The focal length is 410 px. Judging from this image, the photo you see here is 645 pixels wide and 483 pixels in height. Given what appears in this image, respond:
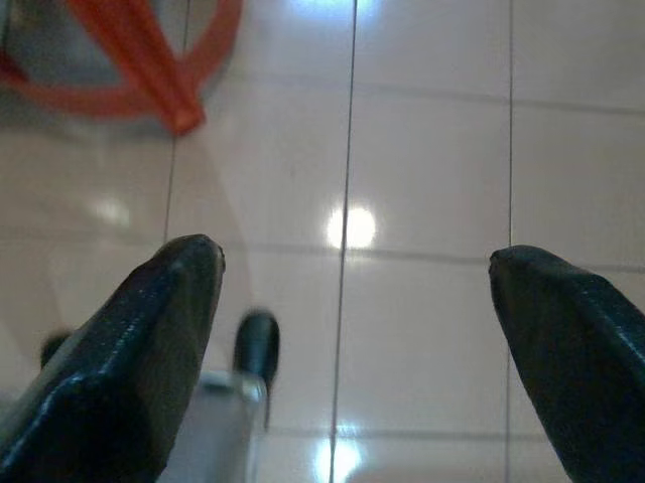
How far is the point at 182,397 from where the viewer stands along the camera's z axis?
0.252 ft

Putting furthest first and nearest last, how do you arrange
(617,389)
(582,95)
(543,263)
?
(582,95)
(543,263)
(617,389)

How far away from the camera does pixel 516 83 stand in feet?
2.562

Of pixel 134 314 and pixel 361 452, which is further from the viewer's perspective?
pixel 361 452

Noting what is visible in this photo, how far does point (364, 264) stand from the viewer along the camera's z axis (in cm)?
68.2

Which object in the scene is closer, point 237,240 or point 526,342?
point 526,342

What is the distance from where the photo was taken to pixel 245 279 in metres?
0.661

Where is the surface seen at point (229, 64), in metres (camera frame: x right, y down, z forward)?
(-0.156, -0.289, 0.691)

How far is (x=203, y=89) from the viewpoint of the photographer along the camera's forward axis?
68.0 centimetres

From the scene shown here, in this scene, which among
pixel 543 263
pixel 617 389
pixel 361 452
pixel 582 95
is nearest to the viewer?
pixel 617 389

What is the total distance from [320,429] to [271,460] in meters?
0.088

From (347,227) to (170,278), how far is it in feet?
2.029

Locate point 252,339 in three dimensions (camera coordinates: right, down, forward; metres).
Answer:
(-0.107, 0.163, 0.634)

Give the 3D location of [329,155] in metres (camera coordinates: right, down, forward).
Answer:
(0.013, -0.137, 0.700)

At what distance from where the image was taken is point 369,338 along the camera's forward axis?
0.666 meters

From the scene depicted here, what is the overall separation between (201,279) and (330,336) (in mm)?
595

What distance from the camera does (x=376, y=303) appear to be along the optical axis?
0.675 meters

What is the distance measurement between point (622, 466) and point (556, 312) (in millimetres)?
24

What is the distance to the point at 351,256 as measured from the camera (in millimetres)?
682

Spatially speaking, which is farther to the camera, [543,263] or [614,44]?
[614,44]

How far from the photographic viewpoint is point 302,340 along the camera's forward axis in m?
0.656

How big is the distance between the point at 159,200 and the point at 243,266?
17.2 centimetres

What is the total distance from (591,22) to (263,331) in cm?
89.4
